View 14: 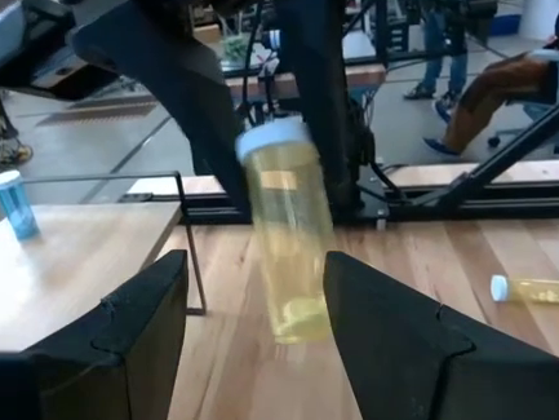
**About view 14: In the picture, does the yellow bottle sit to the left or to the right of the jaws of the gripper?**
Right

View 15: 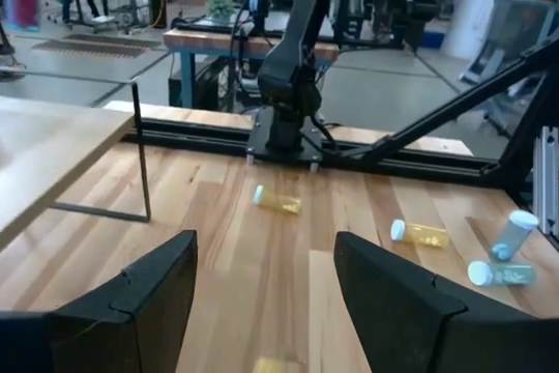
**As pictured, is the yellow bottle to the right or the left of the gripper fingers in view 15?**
Right

